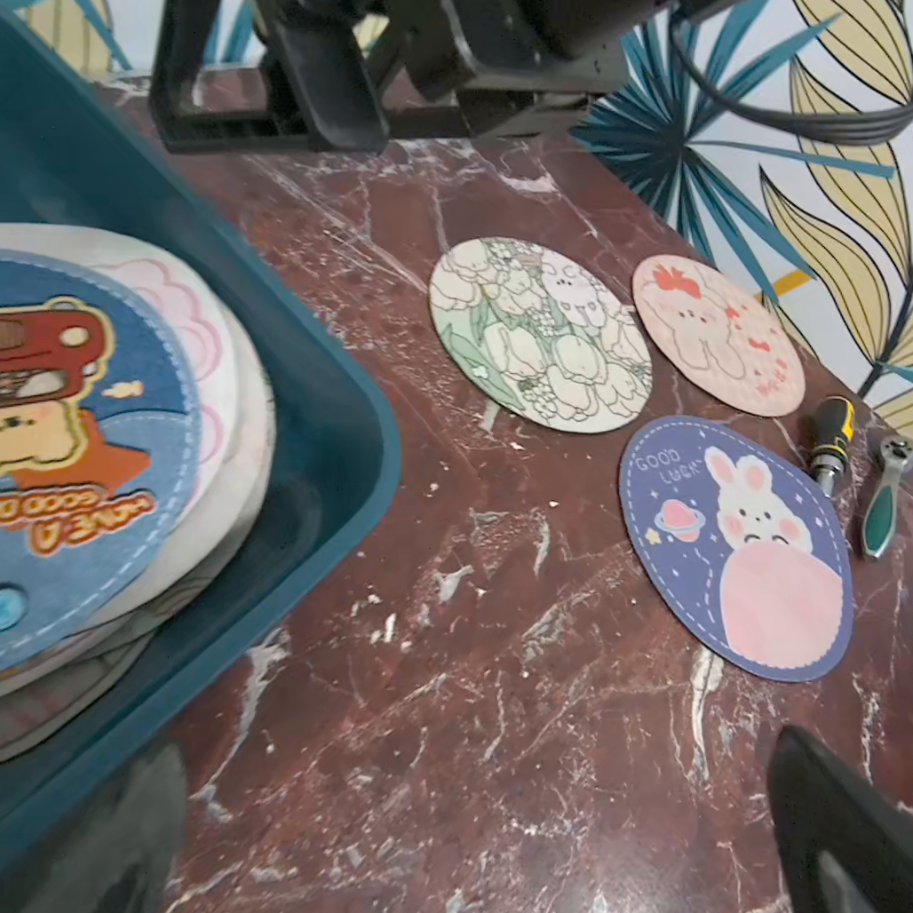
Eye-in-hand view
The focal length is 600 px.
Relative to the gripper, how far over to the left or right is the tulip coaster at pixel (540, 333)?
48 mm to the right
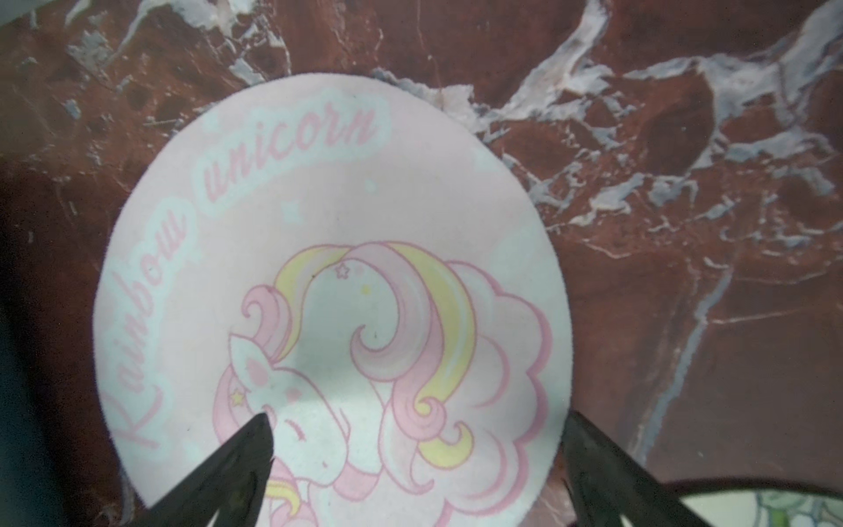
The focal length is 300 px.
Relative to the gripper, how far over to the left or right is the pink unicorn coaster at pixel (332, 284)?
30 mm to the left
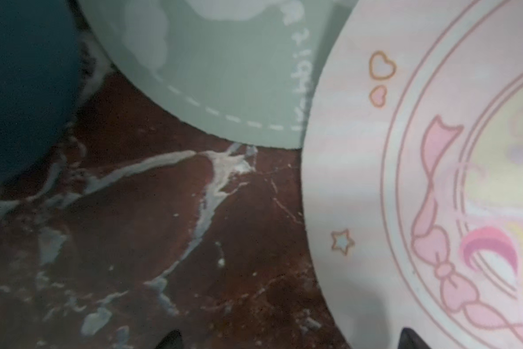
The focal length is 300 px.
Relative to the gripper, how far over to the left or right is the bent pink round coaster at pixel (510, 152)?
71 mm to the right
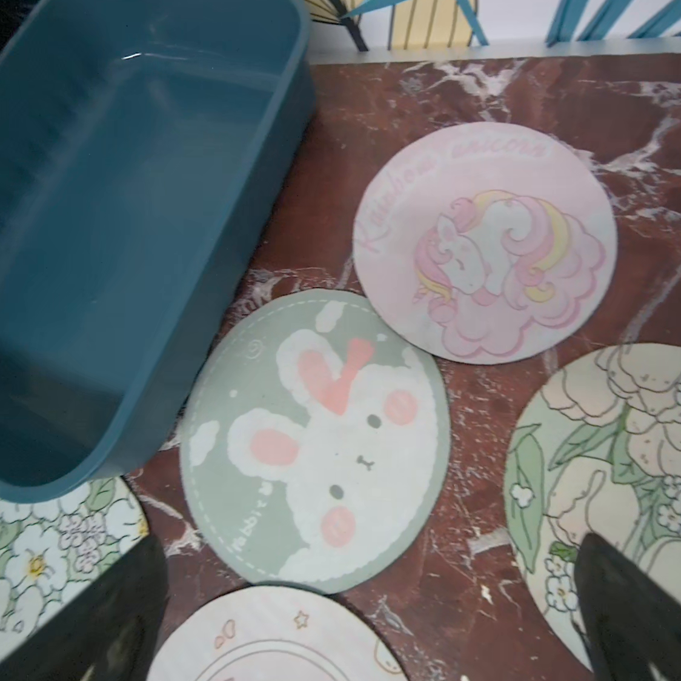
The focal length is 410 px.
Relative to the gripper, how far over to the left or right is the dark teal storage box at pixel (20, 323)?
274 mm to the left
